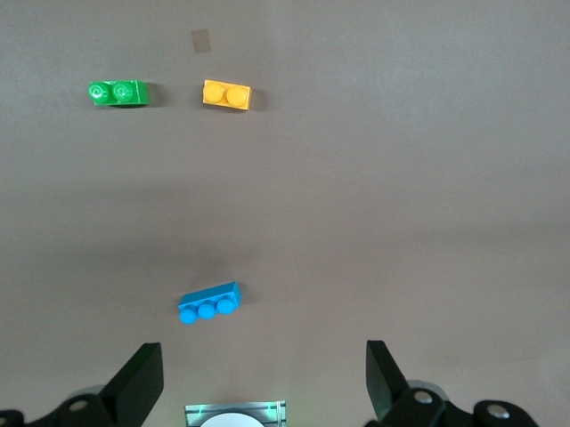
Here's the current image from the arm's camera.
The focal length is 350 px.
(1) How wide is the green brick at 118,92, for grasping purposes? Roughly is fine.
Solution: approx. 3cm
(2) Roughly how long would you say the yellow block at 223,93 is? Roughly is fine.
Solution: approx. 6cm
(3) Jaw opening for the yellow block at 223,93? Roughly is fine.
Solution: approx. 3cm
